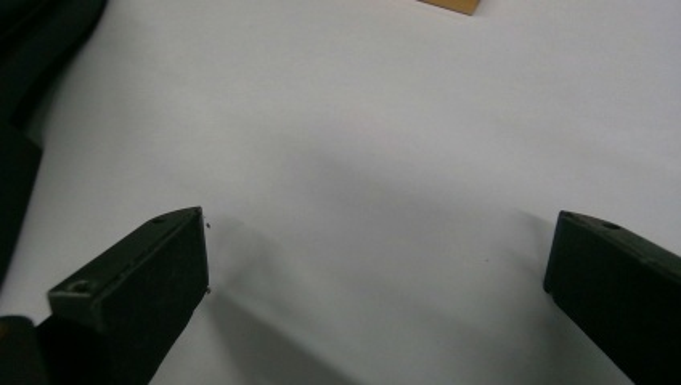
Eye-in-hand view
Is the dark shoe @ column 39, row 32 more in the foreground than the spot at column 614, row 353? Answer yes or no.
no
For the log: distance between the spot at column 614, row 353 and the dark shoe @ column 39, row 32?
Around 19.7cm, point to point.
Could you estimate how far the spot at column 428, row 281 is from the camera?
8.6cm, roughly.
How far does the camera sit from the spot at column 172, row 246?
About 7.0cm from the camera.
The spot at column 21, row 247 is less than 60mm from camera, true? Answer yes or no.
no
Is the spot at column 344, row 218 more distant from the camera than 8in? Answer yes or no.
no
